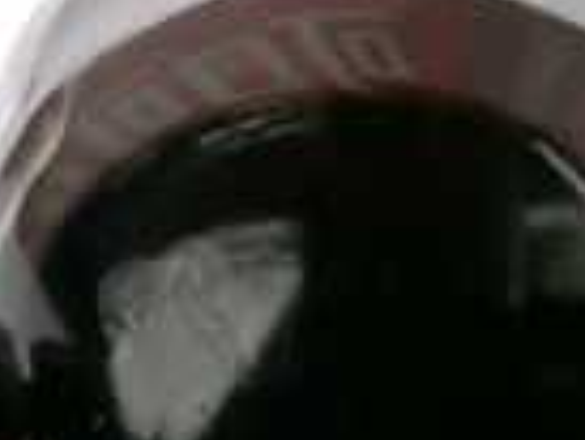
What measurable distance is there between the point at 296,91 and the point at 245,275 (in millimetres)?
14

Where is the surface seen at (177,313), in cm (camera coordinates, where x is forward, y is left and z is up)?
(6.6, 0.8, -0.7)

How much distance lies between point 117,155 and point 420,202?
2.4 cm

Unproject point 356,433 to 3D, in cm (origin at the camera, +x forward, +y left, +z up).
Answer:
(6.4, -0.4, -1.5)

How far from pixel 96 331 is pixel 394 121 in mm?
27

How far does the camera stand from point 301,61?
6.8cm

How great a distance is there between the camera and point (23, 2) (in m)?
0.272

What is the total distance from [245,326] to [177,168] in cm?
1.3

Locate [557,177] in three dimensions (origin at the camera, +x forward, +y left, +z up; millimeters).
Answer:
(65, -19, 3)

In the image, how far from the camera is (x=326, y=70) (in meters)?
0.067

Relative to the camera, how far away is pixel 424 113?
0.214 ft

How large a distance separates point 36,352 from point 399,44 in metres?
0.037

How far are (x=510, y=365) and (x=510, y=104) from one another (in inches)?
0.72

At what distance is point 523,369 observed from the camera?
64mm

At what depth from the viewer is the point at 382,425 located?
0.064m

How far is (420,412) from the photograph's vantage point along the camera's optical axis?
0.064 m

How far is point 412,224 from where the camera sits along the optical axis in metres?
0.064

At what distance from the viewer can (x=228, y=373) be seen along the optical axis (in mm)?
65
